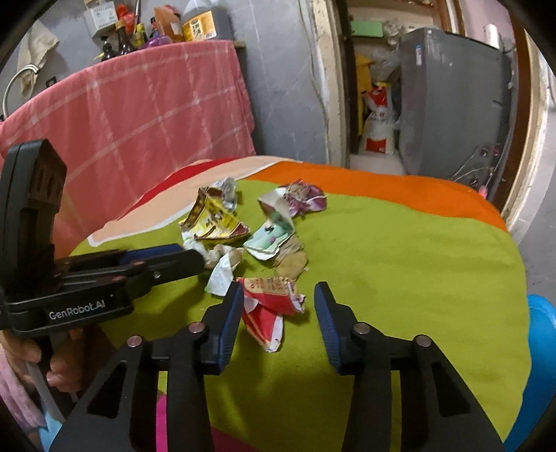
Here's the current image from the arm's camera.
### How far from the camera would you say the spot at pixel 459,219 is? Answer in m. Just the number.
0.141

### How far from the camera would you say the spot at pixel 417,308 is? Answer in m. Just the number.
0.102

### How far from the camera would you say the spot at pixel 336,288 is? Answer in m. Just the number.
0.132

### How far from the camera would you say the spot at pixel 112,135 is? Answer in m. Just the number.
0.222

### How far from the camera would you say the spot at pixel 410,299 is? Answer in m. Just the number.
0.109

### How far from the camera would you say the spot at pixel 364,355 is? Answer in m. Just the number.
0.061

